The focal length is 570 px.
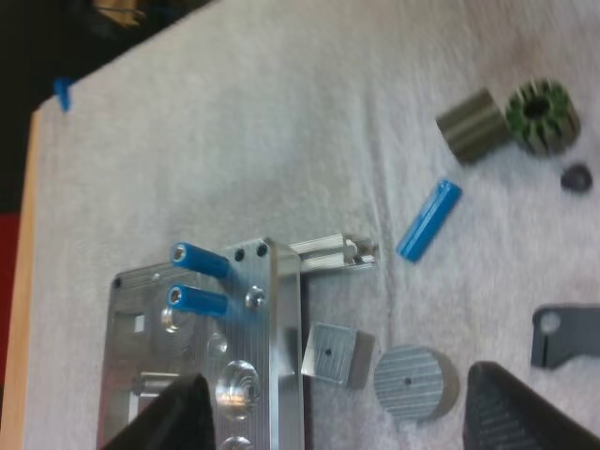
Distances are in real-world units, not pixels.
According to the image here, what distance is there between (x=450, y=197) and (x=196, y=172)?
0.281m

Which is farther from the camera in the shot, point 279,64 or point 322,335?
point 279,64

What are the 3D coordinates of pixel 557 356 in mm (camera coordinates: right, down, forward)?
(148, 73, 347)

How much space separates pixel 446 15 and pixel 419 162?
12.9 cm

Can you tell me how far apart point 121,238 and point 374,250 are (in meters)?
0.313

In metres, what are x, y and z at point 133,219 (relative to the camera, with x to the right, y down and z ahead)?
(-0.193, -0.018, 0.621)

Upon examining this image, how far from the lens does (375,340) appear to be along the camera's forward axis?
425 mm

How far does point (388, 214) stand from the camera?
1.473ft

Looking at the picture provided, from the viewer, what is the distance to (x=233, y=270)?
1.461 ft

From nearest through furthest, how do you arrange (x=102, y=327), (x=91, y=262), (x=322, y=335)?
(x=322, y=335), (x=102, y=327), (x=91, y=262)

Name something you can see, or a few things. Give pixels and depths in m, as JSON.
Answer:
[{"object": "grey disc", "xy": [408, 382], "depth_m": 0.376}]

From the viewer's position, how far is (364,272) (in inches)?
17.61

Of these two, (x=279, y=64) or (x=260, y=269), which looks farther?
(x=279, y=64)

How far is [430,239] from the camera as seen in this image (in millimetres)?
421

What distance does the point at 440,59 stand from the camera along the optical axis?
464mm

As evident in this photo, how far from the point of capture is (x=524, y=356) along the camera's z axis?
367mm

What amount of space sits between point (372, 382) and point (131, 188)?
1.198 feet

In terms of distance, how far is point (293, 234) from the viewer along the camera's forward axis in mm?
496
